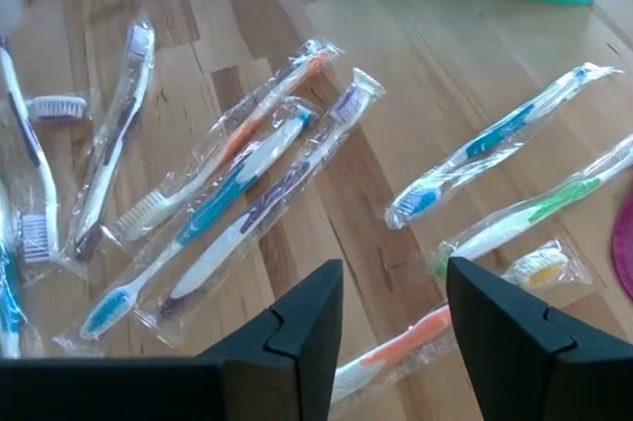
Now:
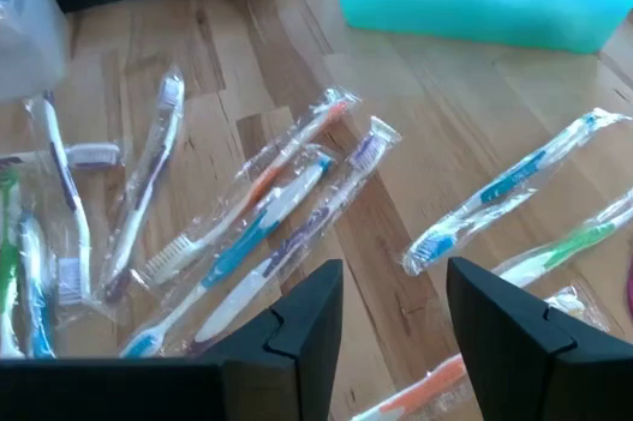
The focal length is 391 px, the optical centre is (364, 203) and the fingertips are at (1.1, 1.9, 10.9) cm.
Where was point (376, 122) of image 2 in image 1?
[359, 74]
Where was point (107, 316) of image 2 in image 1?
[77, 273]
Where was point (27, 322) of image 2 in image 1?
out of view
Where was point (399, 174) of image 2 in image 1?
[382, 127]
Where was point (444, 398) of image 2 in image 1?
[426, 350]
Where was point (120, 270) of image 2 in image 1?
[90, 226]
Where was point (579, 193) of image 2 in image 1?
[566, 147]
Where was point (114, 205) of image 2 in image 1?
[82, 160]
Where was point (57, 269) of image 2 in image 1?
[21, 225]
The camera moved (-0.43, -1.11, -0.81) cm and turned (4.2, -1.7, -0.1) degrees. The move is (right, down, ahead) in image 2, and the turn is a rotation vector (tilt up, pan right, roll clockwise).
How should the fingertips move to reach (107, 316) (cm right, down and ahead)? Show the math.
Match in image 1: (77, 273)
Lens distortion: small
Without the rotation = (77, 273) rotated by (-4.2, 1.7, 0.1) degrees = (90, 301)
Shift in x = 90 − 107 = -17 px
Pixels from centre = 90 − 364 = -274 px
Depth = (focal length × move right − pixels from centre × move ahead) ÷ shift = (391 × (-0.43) − (-274) × (-0.81)) ÷ (-17) = (-168.13 − 221.94) ÷ (-17) = -390.07 ÷ (-17) = 22.9 cm
Right of the camera ≈ -15.3 cm
Down from the camera ≈ 6.7 cm
From the fingertips = (right, down, depth) − fingertips = (-15.3, 6.7, 22.9) − (1.1, 1.9, 10.9) = (-16.4, 4.8, 12.0) cm
Between the fingers? no
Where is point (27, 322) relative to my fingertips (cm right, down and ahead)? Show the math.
Match in image 1: out of view, so can't triangulate
Depth ≈ 22.3 cm
Right of the camera ≈ -19.6 cm
Down from the camera ≈ 6.9 cm
From the fingertips = (right, down, depth) − fingertips = (-19.6, 6.9, 22.3) − (1.1, 1.9, 10.9) = (-20.7, 5.0, 11.4) cm
Between the fingers? no
